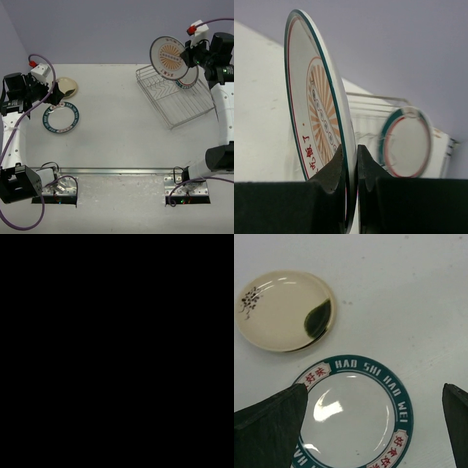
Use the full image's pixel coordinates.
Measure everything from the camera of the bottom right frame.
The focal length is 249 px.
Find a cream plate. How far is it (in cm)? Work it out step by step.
Position in the image: (283, 311)
Endpoints: (234, 311), (335, 311)
Apparent span = 335 - 234 = 101 px
Real span ≈ 15.9 cm
Depth = focal length * real span / apparent span = 249 * 15.9 / 101 = 39.2 cm
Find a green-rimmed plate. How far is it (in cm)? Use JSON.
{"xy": [353, 423], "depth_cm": 39.3}
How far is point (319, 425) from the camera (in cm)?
38.9
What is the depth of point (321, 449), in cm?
38.2
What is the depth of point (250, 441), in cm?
8.7
